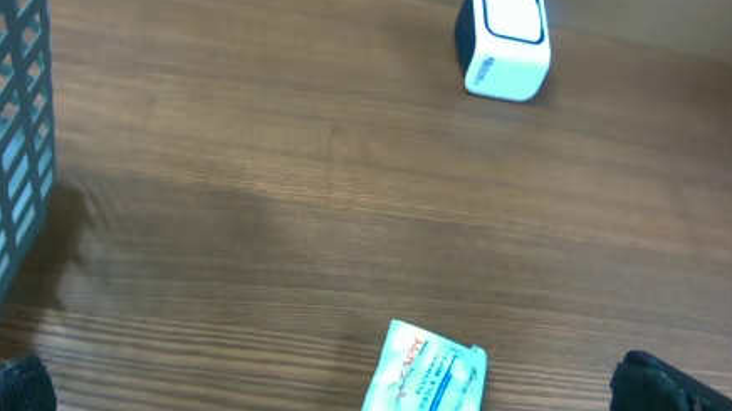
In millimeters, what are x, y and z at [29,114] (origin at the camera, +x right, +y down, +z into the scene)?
(-177, -48, 274)

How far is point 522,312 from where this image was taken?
1.438ft

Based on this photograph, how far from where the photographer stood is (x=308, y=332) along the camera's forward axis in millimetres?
377

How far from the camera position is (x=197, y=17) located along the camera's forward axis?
57.3 cm

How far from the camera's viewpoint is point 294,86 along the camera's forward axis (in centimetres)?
54.1

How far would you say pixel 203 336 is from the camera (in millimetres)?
355

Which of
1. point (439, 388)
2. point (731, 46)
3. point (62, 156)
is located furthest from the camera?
point (731, 46)

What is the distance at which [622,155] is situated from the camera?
61.2cm

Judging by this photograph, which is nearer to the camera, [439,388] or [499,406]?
[439,388]

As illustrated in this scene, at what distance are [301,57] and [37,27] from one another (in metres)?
0.335

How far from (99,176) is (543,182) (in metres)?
0.404

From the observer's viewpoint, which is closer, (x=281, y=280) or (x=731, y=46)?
(x=281, y=280)

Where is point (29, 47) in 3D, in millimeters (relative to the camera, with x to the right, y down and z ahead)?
(-165, -77, 254)

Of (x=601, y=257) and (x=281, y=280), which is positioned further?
(x=601, y=257)

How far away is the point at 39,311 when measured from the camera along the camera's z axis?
0.334m

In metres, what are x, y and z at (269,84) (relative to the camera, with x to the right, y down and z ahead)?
(-0.096, -0.120, 0.533)

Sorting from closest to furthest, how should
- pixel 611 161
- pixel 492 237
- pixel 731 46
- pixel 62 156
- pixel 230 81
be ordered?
1. pixel 62 156
2. pixel 492 237
3. pixel 230 81
4. pixel 611 161
5. pixel 731 46

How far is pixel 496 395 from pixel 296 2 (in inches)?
19.10

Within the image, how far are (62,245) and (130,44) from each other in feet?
0.791

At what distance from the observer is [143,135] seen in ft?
1.473

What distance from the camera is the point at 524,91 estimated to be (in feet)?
2.006

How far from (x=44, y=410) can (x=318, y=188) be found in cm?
37.8

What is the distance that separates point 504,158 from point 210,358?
0.347 metres
